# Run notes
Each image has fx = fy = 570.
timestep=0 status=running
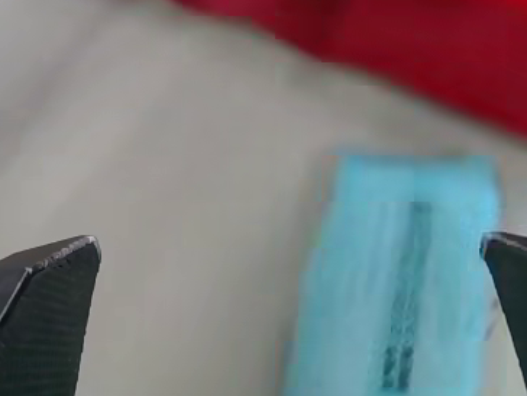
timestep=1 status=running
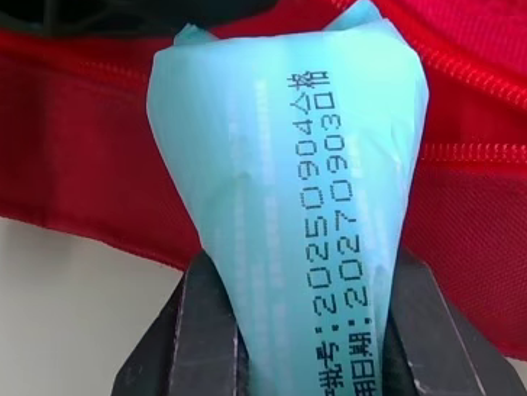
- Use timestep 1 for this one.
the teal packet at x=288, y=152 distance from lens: 69 millimeters
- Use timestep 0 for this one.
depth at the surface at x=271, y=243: 174 millimeters
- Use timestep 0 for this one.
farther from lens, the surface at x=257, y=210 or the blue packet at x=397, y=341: The surface at x=257, y=210
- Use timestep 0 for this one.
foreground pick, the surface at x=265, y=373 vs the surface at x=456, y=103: The surface at x=265, y=373
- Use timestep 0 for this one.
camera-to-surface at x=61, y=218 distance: 188 millimeters
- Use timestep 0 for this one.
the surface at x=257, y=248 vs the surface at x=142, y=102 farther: The surface at x=142, y=102
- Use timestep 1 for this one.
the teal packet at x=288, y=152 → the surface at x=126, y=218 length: 64 millimeters
